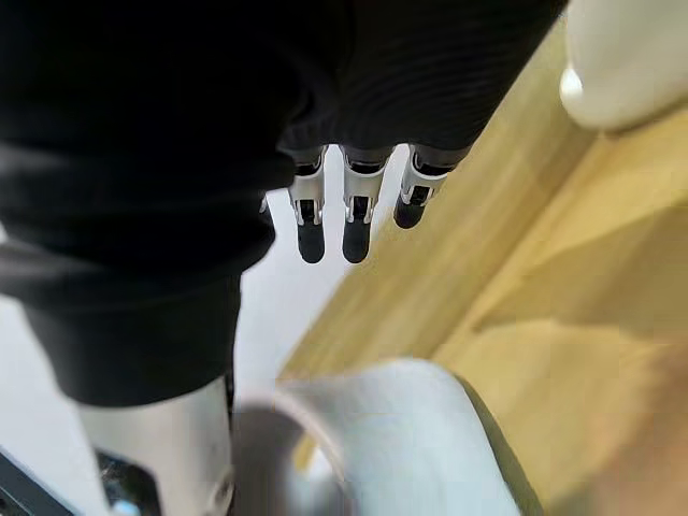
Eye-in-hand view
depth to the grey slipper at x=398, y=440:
0.10 meters
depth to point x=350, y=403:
0.11 meters
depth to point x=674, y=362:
0.09 meters
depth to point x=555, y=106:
0.14 meters
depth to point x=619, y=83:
0.12 meters
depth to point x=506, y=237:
0.15 meters
